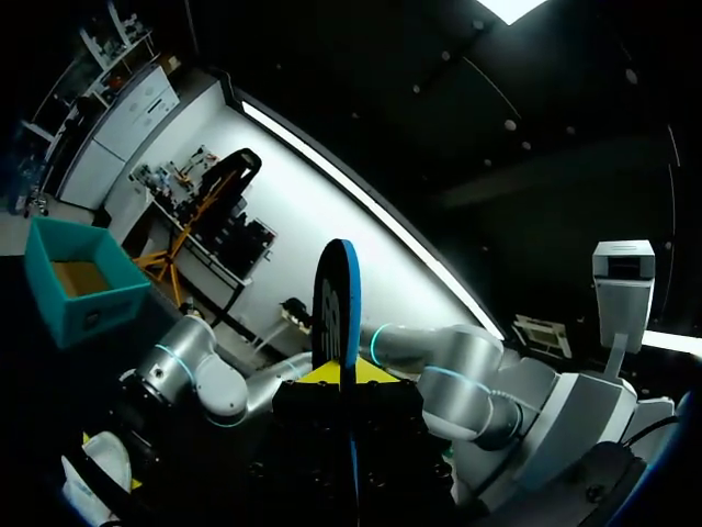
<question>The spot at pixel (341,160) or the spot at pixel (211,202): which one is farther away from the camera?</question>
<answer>the spot at pixel (341,160)</answer>
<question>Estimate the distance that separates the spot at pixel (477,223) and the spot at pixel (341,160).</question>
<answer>6.6 ft</answer>
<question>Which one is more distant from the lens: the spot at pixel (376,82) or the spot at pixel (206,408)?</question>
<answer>the spot at pixel (376,82)</answer>
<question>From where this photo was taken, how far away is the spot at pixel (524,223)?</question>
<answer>6.9 ft</answer>
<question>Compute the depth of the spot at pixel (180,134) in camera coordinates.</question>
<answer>7.5 ft</answer>
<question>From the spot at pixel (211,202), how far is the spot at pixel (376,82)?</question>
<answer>7.3 ft</answer>
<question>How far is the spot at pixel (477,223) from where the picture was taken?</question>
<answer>9.1 ft</answer>
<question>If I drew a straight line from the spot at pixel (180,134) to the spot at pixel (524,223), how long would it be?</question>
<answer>15.5 ft</answer>
